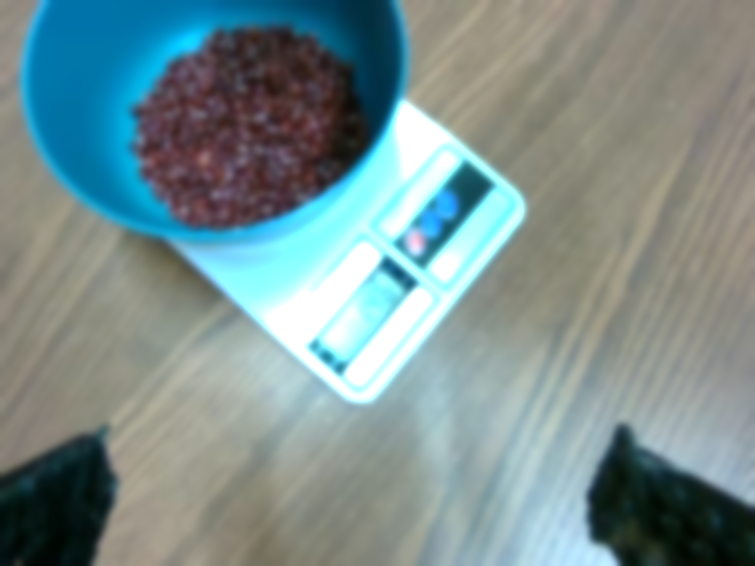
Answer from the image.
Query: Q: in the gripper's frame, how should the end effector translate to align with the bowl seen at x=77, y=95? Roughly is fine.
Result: 14 centimeters to the left, then 5 centimeters up
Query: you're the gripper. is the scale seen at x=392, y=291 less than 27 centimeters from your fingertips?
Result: yes
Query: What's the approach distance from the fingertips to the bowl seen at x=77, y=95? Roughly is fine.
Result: approx. 19 centimeters
